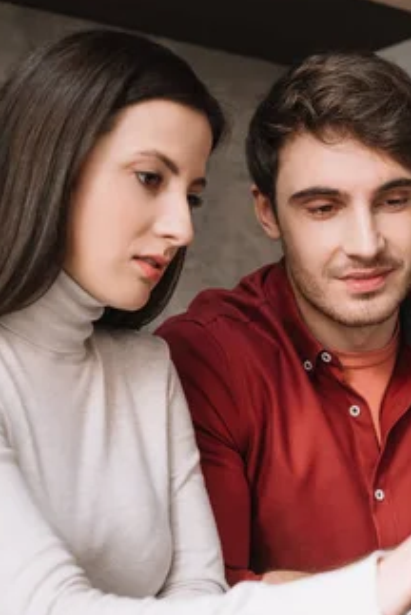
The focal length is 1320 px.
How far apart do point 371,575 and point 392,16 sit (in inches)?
67.4

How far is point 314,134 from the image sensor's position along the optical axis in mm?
1983

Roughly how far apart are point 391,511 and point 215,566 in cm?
40

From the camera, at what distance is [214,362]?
1.88 metres

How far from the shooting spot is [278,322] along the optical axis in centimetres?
198

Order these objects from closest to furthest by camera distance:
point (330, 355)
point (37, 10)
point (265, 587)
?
1. point (265, 587)
2. point (330, 355)
3. point (37, 10)

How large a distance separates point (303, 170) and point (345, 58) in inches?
8.7

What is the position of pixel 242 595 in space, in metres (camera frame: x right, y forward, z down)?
(0.03, 1.05, 0.23)

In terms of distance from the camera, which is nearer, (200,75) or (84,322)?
(84,322)

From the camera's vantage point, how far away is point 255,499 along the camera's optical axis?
1.83 meters

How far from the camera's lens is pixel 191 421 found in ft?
5.46

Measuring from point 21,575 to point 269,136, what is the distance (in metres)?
1.12

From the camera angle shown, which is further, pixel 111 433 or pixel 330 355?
pixel 330 355

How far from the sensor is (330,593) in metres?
1.01

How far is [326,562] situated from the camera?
1.78m

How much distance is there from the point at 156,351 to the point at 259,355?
0.98ft

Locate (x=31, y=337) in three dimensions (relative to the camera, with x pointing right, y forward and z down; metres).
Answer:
(-0.19, 1.47, 0.03)

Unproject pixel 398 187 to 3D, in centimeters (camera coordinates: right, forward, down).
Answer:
(29, 196, -18)

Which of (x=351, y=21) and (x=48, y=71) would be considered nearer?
(x=48, y=71)

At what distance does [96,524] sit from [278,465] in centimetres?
46

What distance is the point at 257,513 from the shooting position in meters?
1.82

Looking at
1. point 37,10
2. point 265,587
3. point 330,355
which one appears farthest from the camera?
point 37,10

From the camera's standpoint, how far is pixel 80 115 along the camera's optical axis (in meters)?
1.46
